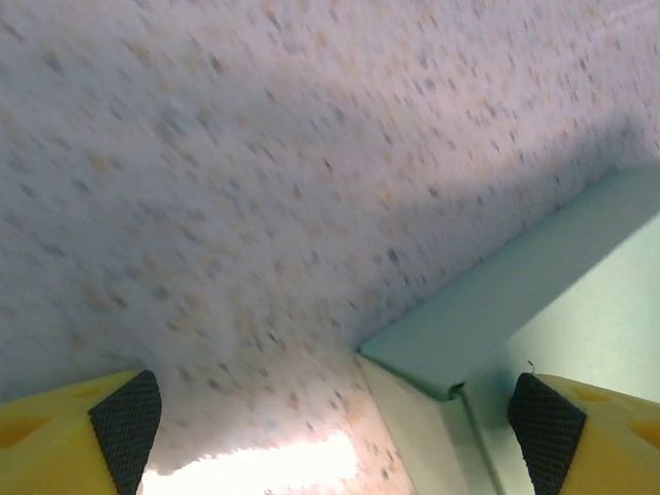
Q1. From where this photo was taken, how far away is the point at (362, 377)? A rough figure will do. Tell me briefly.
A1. 5 in or so.

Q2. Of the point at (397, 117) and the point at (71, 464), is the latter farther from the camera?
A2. Nope

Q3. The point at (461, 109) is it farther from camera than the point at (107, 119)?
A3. Yep

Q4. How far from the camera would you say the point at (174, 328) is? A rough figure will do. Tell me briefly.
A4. The depth is 4 in.

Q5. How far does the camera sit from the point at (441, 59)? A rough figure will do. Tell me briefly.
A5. Close to 5 in.

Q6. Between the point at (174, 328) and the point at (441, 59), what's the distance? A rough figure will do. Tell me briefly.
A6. Approximately 5 in.

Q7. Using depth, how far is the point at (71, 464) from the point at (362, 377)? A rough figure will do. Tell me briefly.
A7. Straight line: 3 in.

